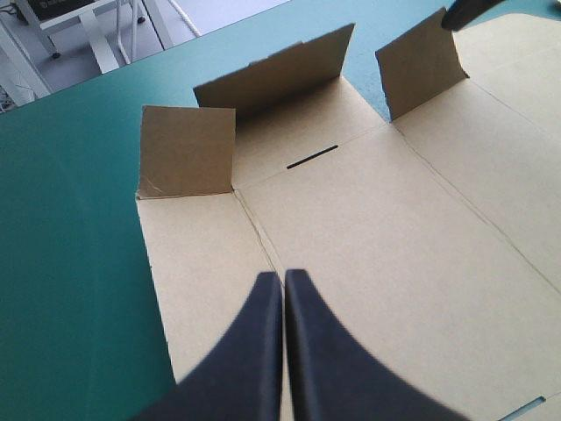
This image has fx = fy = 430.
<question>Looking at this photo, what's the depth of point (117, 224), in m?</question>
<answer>It's 0.45 m away.</answer>
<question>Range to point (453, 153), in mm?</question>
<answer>Looks like 420 mm.</answer>
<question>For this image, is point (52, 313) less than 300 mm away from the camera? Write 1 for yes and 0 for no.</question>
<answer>0</answer>
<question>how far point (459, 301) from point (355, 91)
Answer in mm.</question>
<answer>Close to 280 mm.</answer>
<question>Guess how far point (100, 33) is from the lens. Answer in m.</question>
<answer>About 2.19 m from the camera.</answer>
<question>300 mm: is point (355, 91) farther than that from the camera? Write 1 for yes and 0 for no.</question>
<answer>1</answer>
